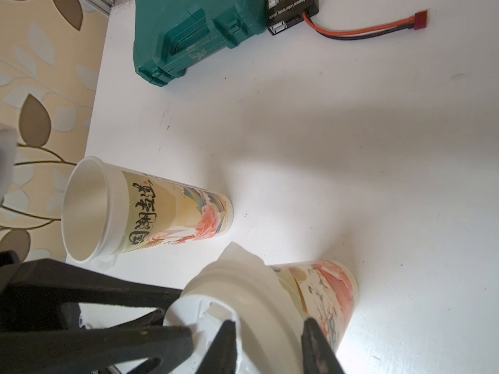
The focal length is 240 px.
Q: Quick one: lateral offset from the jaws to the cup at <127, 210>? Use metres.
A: 0.118 m to the left to line up with the cup at <127, 210>.
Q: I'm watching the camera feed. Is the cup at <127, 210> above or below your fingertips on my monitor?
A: The cup at <127, 210> appears above the fingertips in the 2D image.
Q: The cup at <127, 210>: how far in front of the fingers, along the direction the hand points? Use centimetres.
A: 11.6 cm ahead.
